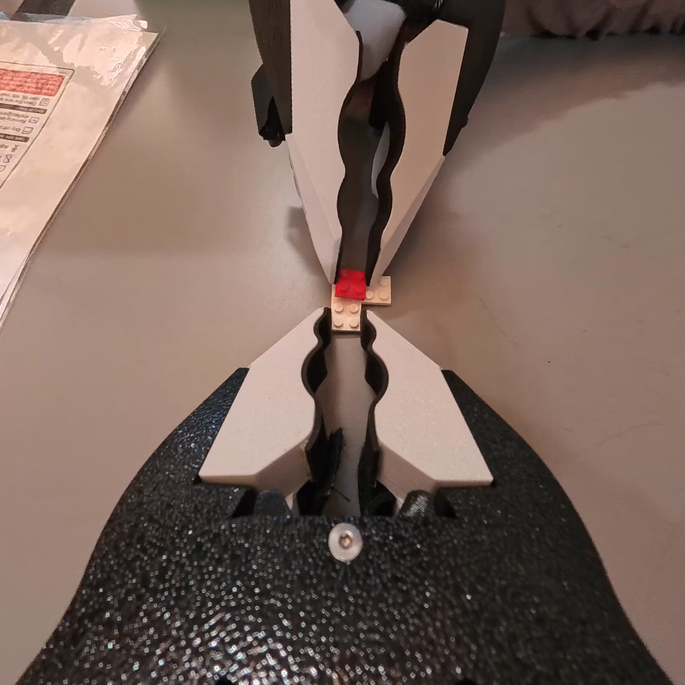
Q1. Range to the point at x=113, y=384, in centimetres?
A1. ~14.7 centimetres

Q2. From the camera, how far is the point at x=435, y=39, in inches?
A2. ~4.2 inches

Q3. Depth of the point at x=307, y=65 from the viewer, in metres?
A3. ~0.104 metres

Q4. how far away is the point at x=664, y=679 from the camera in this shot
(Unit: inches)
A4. ~1.6 inches

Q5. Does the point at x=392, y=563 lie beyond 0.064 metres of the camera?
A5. no

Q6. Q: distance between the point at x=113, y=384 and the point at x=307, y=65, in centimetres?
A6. ~16.6 centimetres

